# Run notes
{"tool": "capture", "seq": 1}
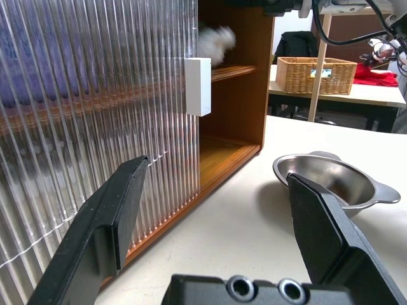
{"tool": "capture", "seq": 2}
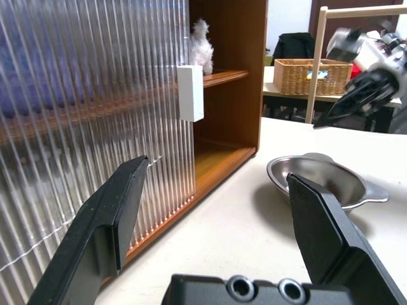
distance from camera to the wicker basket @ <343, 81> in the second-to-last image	86.3 cm
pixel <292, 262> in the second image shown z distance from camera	25.9 cm
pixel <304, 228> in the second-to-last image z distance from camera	9.3 cm
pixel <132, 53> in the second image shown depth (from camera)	20.7 cm
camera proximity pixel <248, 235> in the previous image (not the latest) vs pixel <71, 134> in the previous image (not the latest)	pixel <71, 134> in the previous image (not the latest)
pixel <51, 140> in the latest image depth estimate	16.8 cm
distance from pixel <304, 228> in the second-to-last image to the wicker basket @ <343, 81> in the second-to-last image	93.4 cm
